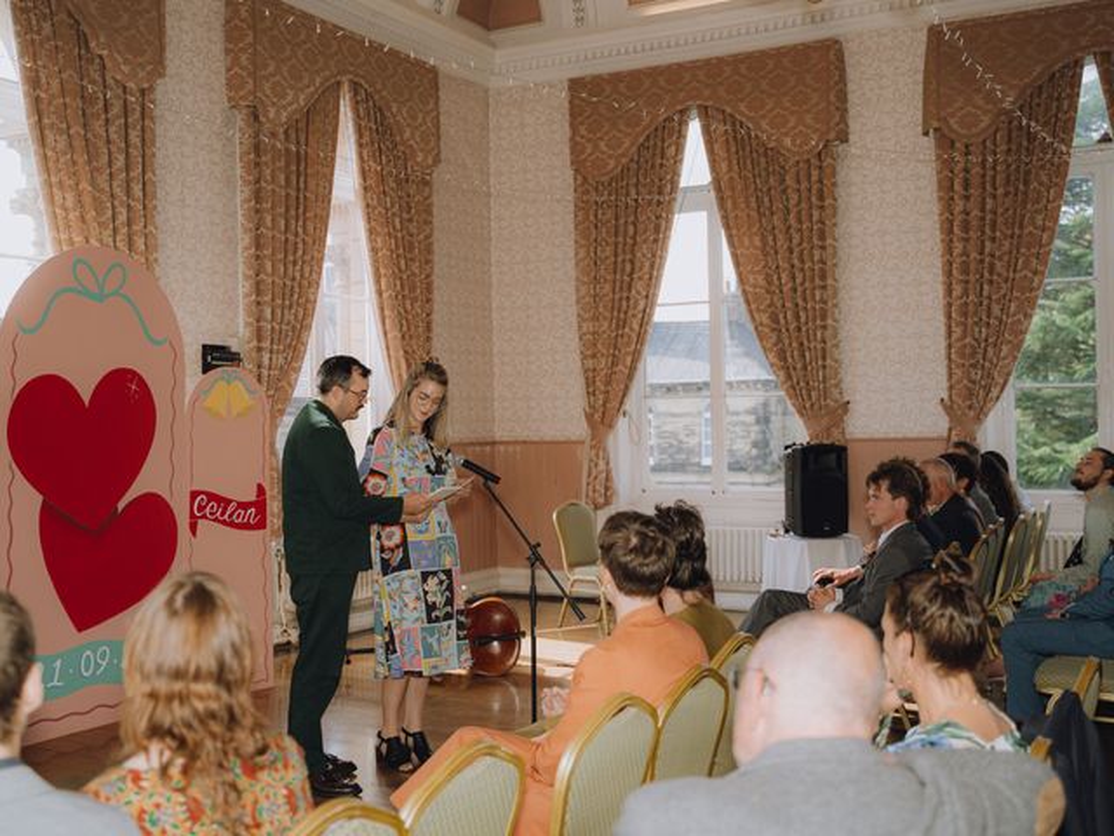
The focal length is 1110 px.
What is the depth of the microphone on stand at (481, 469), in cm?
446.1
